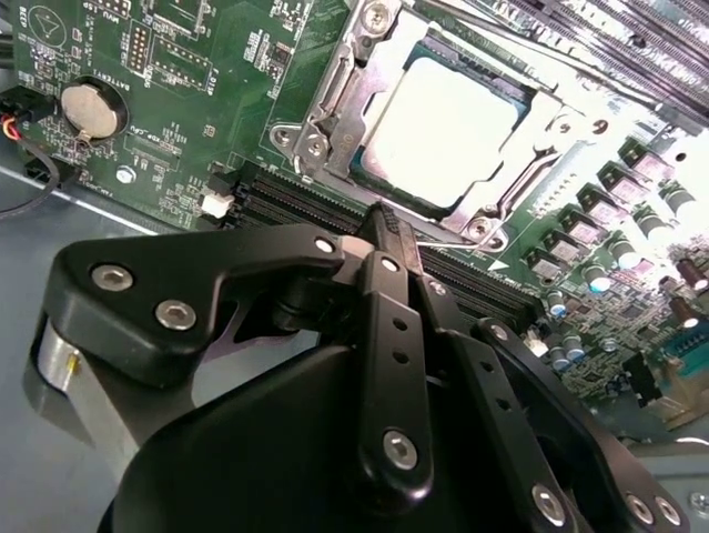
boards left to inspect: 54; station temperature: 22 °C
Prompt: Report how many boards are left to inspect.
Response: There are 54 boards left to inspect.

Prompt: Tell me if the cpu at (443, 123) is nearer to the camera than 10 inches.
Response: Yes.

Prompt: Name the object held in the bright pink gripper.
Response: The gripper is black, not bright pink, and it seems to be by the dark memory slots rather than clearly holding an object.

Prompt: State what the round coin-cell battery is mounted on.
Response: The coin-cell battery is mounted on the green circuit board.

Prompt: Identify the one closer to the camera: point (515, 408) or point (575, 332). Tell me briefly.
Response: It's point (515, 408).

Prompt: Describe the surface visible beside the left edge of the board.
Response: It is a plain, smooth grey surface.

